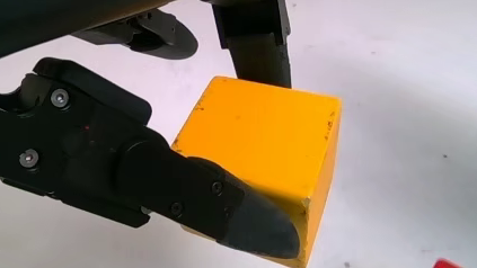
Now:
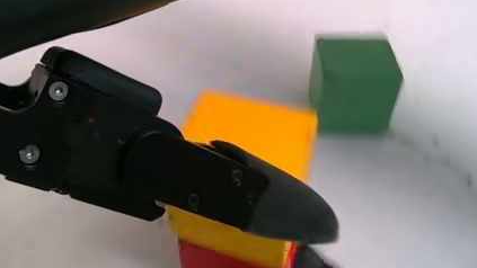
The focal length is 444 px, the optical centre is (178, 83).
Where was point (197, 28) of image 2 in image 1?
[377, 114]
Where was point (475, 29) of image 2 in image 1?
out of view
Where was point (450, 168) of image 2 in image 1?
out of view
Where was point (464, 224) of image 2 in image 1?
out of view
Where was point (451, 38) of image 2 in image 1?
out of view
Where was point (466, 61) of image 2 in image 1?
out of view
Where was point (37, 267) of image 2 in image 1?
out of view
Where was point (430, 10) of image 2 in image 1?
out of view
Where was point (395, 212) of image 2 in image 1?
out of view
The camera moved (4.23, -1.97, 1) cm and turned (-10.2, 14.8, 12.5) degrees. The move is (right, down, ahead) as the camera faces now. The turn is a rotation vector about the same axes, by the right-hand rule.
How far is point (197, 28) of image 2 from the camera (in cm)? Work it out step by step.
In image 1: (377, 114)
Lens distortion: small
Without the rotation = (377, 114) rotated by (10.2, -14.8, -12.5) degrees = (246, 6)
Parallax in x = 246 - 197 = 49 px
Pixels from centre = 246 - 178 = 68 px
Depth = (focal length × move right - pixels from centre × move ahead) / parallax = (444 × 4.23 - 68 × 1) / 49 = (1878.12 - 68) / 49 = 1810.12 / 49 = 36.9 cm
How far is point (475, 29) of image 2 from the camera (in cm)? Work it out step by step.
In image 1: out of view, so can't triangulate
Depth ≈ 34.7 cm
